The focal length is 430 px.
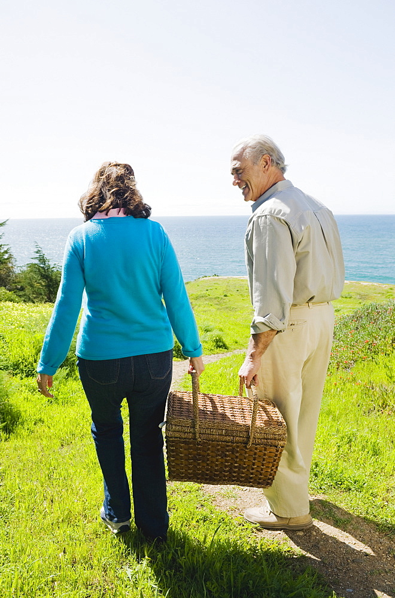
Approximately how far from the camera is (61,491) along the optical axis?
3.23m

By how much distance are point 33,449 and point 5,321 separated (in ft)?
18.8

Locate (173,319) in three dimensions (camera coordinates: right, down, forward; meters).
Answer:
(-0.14, 0.12, 2.54)

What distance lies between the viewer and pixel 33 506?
3.04m

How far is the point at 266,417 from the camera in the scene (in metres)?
2.56

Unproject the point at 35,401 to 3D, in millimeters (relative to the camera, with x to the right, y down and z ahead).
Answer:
(-1901, 1201, 5055)

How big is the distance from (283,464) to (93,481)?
1491 mm

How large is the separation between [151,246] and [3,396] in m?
3.07

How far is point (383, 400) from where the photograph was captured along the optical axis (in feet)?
16.6

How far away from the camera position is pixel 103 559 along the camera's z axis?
253cm

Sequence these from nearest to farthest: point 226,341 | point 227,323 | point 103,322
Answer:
point 103,322, point 226,341, point 227,323

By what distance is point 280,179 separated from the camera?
9.35ft

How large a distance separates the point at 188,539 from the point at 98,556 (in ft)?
1.81

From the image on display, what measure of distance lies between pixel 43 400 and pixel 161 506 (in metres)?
2.91

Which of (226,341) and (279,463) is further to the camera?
(226,341)

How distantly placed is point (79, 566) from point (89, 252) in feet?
5.86

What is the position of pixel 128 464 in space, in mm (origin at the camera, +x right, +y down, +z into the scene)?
(-586, 1421, 3695)

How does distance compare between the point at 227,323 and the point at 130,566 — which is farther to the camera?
the point at 227,323

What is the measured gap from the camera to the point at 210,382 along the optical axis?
6316 millimetres

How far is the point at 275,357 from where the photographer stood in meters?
2.76

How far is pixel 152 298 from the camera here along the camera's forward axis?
2439 millimetres

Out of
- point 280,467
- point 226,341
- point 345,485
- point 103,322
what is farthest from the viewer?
point 226,341
